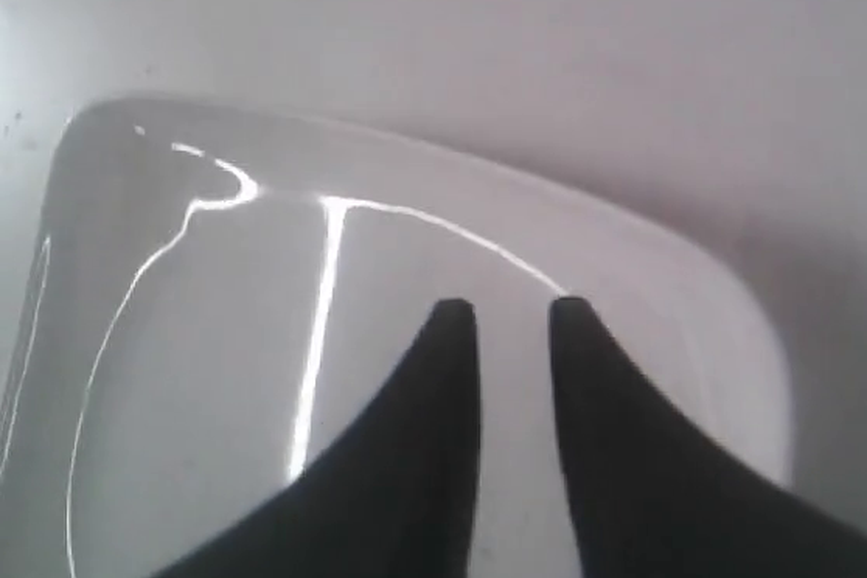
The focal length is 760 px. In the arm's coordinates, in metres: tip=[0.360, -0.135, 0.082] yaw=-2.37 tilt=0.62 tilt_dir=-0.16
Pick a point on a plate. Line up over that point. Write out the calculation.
Plate: pixel (219, 365)
Spot straight below the gripper: (618, 354)
Offset right in the image ≈ -0.131 m
Offset up in the image ≈ -0.010 m
Image right, in the arm's axes = (cos(yaw), sin(yaw)) = (cos(-2.37), sin(-2.37)) = (-0.717, -0.697)
Image up, in the arm's axes = (-sin(yaw), cos(yaw)) = (0.697, -0.717)
Move = offset right × image right + offset up × image up = -0.131 × (-0.717, -0.697) + (-0.010) × (0.697, -0.717) = (0.087, 0.098) m
Goal = tip + move = (0.360, -0.135) + (0.087, 0.098) = (0.447, -0.037) m
Length of the move = √(0.087² + 0.098²) = 0.131 m
Lined up before moving (within 0.02 m)? 0.131 ≥ 0.02, so no
